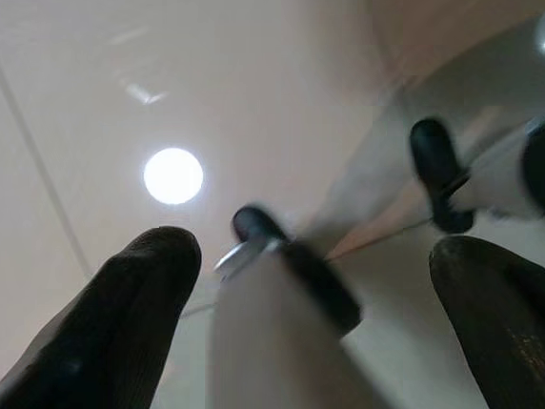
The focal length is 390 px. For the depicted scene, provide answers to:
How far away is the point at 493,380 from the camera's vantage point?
0.075 m

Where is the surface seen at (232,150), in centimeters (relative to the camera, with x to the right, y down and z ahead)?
(-6.5, -8.7, 62.4)

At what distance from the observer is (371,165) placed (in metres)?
0.622

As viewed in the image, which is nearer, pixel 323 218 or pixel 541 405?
pixel 541 405

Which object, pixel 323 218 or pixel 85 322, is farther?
pixel 323 218

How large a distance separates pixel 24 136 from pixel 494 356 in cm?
71.2

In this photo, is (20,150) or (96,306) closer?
(96,306)

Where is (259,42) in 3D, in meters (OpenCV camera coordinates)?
(-0.020, -0.252, 0.607)

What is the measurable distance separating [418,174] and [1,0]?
67.8 centimetres

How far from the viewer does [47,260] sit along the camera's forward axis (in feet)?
2.091

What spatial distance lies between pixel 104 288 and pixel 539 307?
77mm

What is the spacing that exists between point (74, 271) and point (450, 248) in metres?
0.664

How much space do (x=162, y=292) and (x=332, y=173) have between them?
560 millimetres

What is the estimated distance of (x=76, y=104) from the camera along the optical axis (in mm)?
615

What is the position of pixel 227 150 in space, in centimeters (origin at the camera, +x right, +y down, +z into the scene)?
(-7.2, -8.6, 62.4)

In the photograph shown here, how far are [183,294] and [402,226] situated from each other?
581 millimetres

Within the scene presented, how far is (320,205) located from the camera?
0.628 metres

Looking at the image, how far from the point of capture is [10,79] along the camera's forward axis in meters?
0.613

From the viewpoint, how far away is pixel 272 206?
2.065 feet

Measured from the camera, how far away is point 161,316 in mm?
81

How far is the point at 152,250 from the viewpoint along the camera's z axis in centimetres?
8.4
